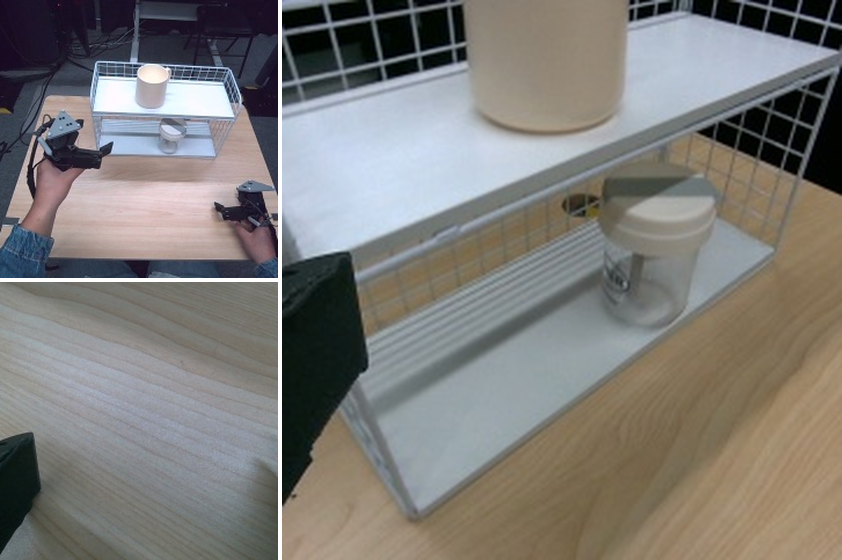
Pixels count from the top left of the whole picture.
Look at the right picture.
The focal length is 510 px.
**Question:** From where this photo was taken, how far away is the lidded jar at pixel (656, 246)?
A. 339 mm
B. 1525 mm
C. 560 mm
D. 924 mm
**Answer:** A

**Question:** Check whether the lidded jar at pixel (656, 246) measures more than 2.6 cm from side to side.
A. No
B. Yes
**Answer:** B

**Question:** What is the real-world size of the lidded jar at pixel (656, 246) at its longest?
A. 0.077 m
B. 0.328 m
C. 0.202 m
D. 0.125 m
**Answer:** D

